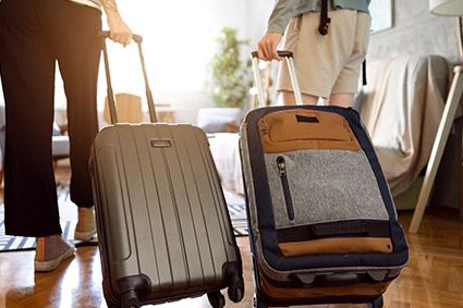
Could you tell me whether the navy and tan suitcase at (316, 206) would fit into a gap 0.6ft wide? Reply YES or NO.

NO.

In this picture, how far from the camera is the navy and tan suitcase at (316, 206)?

Roughly 5.3ft.

